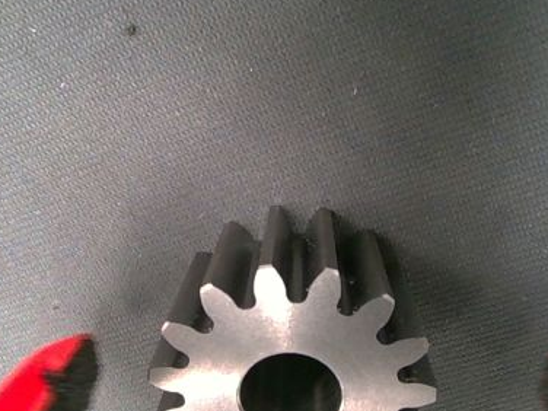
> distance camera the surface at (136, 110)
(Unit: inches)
3.6 inches.
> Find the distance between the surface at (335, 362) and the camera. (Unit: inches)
I'd say 3.0 inches.
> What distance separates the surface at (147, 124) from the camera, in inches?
That's 3.6 inches.
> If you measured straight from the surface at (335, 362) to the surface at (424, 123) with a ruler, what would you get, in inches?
Estimated: 1.6 inches.
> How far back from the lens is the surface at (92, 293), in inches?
4.1 inches, roughly.
